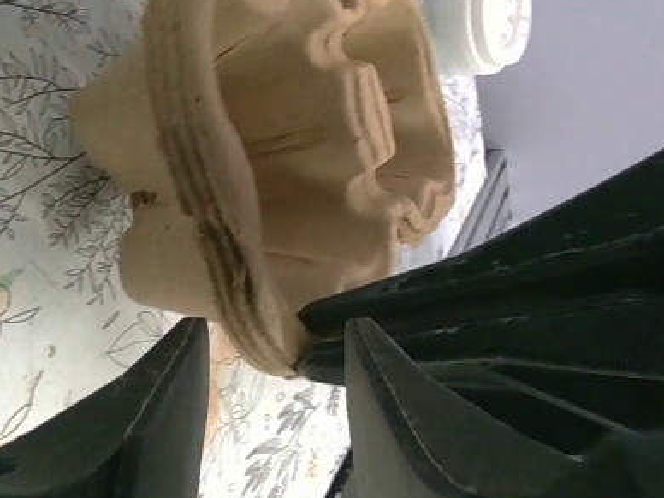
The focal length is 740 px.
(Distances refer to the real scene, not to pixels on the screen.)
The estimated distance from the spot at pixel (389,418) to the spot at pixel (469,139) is 56 centimetres.
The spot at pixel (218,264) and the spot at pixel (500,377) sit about 6 centimetres from each other.
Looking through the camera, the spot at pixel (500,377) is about 16 centimetres away.
